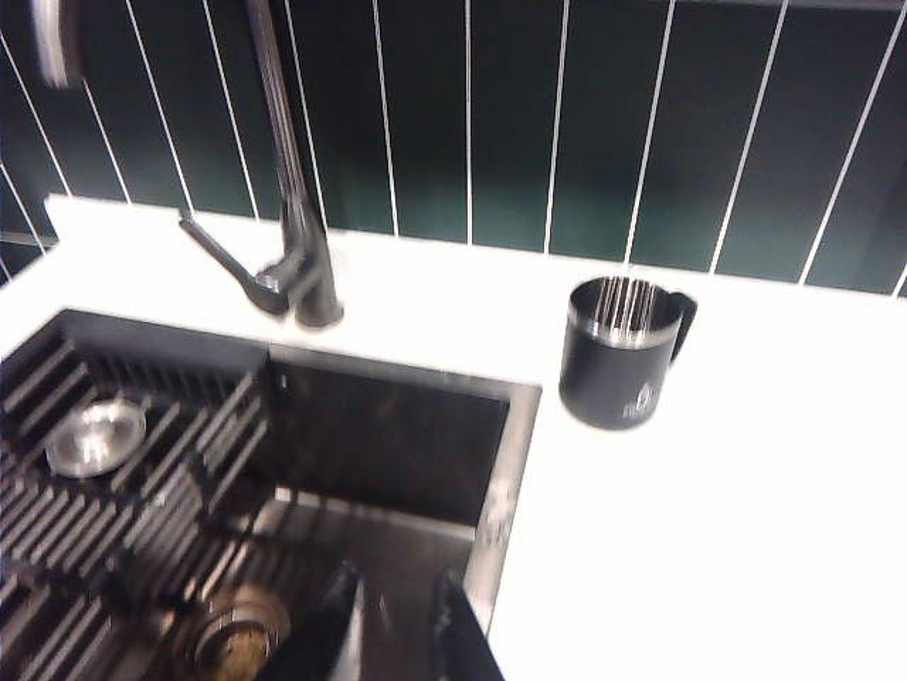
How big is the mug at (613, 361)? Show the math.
True size ≈ 12.3 cm
Opposite edges: (592, 425), (641, 279)
Size in the image = √((641 − 592)² + (425 − 279)²) = 154 px
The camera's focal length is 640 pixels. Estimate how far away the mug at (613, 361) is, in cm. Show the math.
Distance from the camera = focal length × true size ÷ size in the image = 640 × 12.3 ÷ 154 = 51.1 cm
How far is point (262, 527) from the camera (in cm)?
70.3
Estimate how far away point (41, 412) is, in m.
0.61
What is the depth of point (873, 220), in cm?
53.3
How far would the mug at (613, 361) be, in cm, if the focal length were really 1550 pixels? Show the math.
Distance from the camera = focal length × true size ÷ size in the image = 1550 × 12.3 ÷ 154 = 123.8 cm
